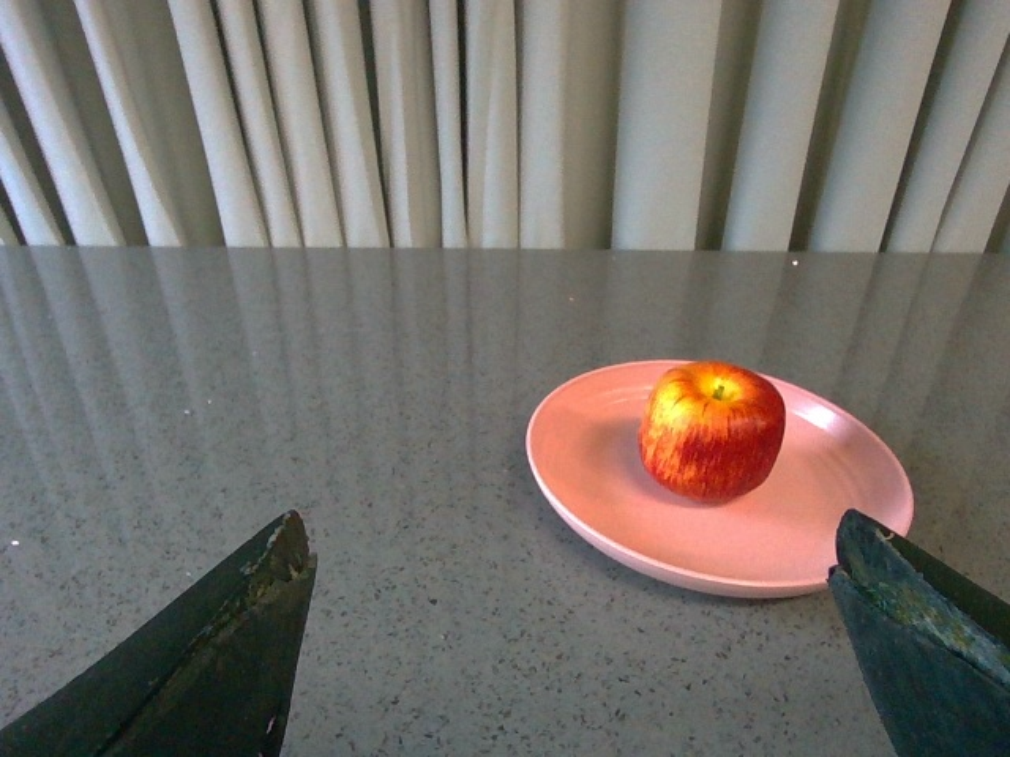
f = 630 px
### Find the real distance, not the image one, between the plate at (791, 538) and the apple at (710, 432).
Approx. 69 mm.

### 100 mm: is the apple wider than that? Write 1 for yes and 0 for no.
0

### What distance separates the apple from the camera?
Approx. 294 mm.

